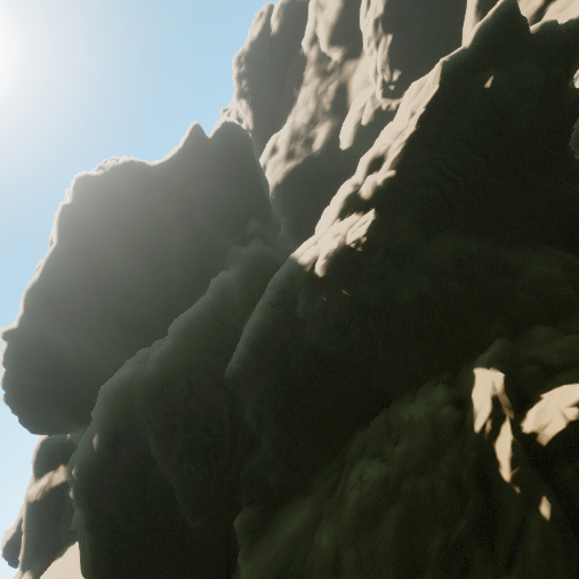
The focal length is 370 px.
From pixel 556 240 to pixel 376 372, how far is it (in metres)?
11.3

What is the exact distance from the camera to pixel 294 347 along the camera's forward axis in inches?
871

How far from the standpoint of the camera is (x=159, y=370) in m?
24.5

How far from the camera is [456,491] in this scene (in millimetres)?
13155

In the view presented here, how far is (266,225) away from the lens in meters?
51.5

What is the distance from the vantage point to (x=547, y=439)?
12123 mm

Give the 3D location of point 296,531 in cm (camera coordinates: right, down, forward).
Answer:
(33, 1285, 1855)

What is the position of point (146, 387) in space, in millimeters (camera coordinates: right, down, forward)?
(-9847, 6774, 24164)

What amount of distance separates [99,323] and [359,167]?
101 ft

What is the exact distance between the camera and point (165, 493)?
24582mm

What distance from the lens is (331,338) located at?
790 inches

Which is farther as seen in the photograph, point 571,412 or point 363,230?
point 363,230

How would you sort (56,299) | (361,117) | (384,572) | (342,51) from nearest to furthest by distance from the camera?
(384,572) < (56,299) < (361,117) < (342,51)

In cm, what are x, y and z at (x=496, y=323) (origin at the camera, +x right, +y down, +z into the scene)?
(939, 163, 1718)

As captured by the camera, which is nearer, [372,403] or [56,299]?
[372,403]

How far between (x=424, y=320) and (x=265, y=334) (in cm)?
920

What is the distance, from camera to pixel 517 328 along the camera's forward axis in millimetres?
16854

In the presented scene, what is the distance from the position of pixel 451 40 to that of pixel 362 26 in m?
16.2

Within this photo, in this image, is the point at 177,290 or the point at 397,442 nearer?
the point at 397,442

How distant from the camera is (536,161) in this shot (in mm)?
20396

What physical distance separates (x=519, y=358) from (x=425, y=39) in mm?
60487

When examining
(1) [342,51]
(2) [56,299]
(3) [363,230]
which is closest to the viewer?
(3) [363,230]

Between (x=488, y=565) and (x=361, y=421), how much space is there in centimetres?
956
